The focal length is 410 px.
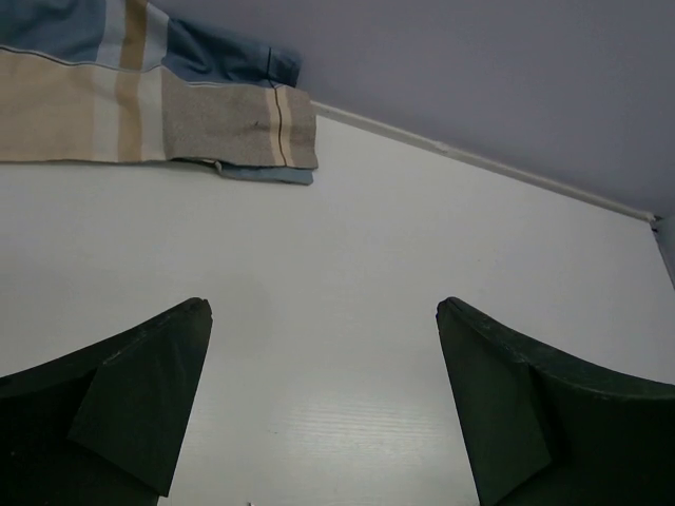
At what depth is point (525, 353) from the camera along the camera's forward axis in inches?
3.55

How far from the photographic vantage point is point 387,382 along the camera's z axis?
18.55 inches

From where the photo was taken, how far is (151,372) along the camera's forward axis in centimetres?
10.4

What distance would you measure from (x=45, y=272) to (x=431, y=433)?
43.7 cm

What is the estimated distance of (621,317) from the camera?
2.200 ft

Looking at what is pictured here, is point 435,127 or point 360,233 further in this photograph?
point 435,127

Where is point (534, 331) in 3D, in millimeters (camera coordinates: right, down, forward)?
(276, 103, 583)

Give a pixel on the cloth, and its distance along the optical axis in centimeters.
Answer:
(159, 95), 50.5 centimeters

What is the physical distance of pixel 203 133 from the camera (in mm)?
513

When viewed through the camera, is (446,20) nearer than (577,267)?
Yes

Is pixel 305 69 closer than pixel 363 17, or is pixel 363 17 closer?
pixel 363 17

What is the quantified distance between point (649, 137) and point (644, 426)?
2.713ft

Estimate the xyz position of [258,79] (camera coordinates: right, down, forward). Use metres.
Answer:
(-0.118, -0.261, 0.596)

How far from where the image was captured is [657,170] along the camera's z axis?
75.1cm

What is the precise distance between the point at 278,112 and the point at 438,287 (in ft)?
1.043

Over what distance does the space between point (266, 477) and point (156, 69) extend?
50.1cm

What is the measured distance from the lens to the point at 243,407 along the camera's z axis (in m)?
0.406

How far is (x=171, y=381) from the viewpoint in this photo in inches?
4.55
